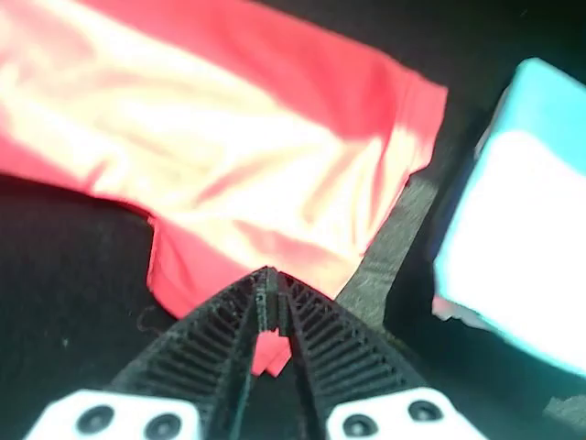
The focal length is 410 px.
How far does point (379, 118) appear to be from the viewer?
30.3cm

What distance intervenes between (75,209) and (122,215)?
1.28 inches

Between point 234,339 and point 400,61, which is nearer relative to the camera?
point 234,339

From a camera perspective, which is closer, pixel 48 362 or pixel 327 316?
pixel 327 316

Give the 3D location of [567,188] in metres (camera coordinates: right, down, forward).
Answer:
(0.161, -0.015, 0.240)

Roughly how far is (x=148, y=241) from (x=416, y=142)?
0.668 feet

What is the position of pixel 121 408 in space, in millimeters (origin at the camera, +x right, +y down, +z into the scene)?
(-30, 35, 74)

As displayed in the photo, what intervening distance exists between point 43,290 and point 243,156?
16.6cm

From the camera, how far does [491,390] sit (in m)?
0.307

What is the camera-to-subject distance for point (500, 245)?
0.754ft

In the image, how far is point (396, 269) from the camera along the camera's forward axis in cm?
30.3

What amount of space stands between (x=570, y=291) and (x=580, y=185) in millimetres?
61

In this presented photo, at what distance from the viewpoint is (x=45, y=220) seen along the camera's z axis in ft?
0.951

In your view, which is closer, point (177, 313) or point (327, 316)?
point (327, 316)

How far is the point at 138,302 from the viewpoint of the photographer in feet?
0.955

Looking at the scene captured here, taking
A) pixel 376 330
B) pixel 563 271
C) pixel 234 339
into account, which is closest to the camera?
pixel 234 339

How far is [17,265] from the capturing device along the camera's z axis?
28.8 cm

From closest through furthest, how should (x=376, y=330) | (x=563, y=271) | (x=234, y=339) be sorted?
(x=234, y=339) → (x=563, y=271) → (x=376, y=330)

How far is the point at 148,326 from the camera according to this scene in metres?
0.292

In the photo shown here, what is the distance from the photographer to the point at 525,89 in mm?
263

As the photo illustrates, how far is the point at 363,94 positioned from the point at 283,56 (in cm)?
6.4

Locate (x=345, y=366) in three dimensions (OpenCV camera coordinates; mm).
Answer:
(13, 33, 91)

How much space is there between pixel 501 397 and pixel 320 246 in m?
0.176
